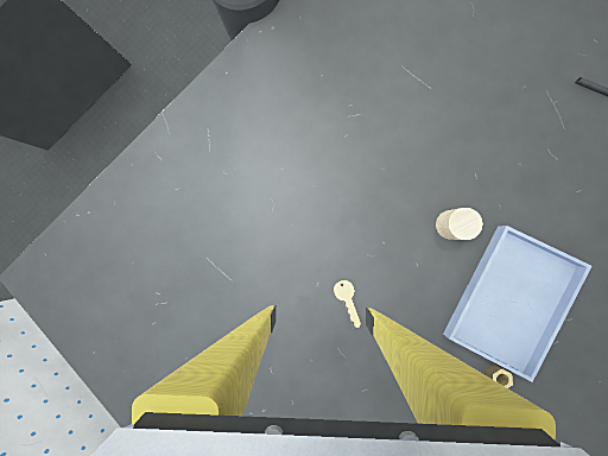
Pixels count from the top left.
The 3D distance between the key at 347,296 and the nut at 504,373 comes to 18 cm.
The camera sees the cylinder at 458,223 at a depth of 23 cm.
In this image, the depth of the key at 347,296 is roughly 26 cm.
